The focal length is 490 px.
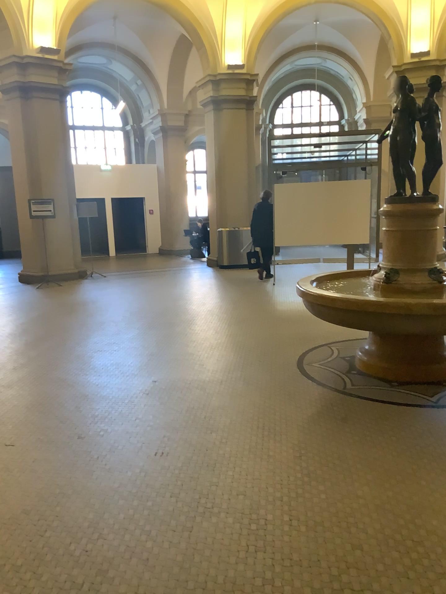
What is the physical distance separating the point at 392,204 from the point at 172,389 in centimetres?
248

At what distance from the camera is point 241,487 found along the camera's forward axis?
2688mm

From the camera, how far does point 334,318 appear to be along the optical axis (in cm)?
404

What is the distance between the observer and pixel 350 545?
2.20 metres

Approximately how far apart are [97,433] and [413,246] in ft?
9.77

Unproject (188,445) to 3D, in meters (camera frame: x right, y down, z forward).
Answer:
(-0.22, 1.00, 3.19)

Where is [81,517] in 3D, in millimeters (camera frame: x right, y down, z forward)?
(-705, 1138, 2465)

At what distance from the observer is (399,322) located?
12.1 ft

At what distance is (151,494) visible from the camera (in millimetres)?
2648

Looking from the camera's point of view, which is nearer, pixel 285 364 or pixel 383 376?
pixel 383 376

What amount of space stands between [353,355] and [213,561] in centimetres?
310

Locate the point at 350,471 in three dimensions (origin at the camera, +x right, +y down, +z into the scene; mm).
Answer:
(738, 1036, 2820)

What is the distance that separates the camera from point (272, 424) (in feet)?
11.3

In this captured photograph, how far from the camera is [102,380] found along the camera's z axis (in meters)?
4.41

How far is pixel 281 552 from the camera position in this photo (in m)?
2.18

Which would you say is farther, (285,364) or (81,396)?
(285,364)

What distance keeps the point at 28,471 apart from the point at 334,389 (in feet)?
7.74

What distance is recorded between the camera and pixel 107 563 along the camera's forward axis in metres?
2.14

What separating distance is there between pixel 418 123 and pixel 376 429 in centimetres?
274

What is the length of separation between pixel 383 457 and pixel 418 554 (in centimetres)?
85
